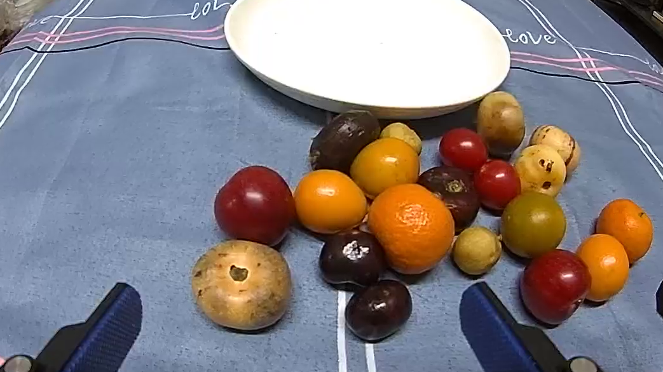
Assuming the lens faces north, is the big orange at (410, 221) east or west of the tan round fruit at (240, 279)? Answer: east
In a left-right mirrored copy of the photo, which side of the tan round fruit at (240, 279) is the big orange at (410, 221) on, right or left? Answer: left
